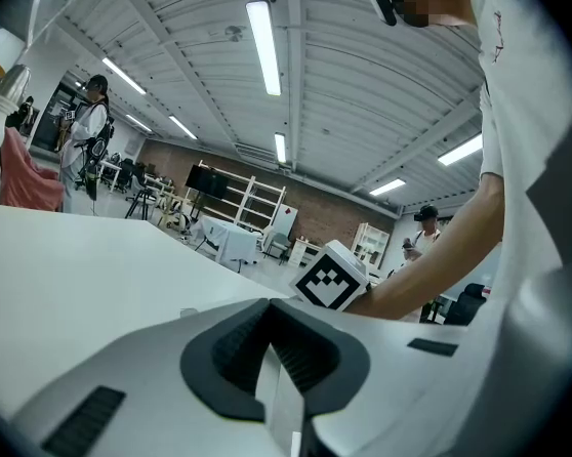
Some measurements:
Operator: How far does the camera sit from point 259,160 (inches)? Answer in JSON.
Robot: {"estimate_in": 162.6}
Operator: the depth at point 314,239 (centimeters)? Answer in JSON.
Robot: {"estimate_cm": 441.5}
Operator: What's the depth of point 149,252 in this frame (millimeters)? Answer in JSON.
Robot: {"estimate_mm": 295}
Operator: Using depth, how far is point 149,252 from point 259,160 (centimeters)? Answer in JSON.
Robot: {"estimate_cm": 435.3}
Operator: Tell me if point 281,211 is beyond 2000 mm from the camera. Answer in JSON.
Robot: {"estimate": true}
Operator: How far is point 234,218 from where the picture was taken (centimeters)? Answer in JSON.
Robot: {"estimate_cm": 416.1}
